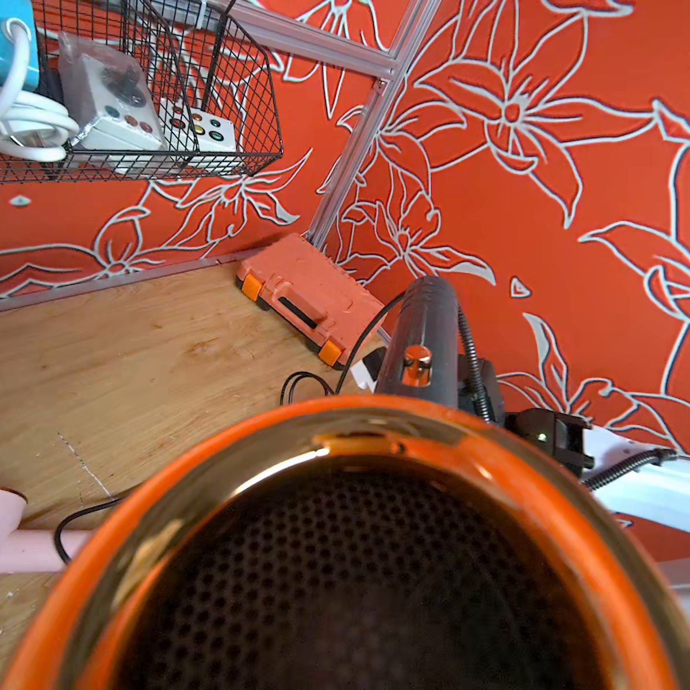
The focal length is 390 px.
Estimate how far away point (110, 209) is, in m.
0.563
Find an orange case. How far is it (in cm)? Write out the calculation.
Pixel: (288, 276)
Edge pixels: (259, 252), (358, 336)
Size in the image = √((358 - 259)² + (336 - 252)²) = 130 px
Physical size ≈ 24.4 cm
Distance = focal length · physical size / size in the image = 390 · 24.4 / 130 = 73.2 cm
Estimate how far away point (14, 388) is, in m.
0.468
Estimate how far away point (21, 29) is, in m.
0.236
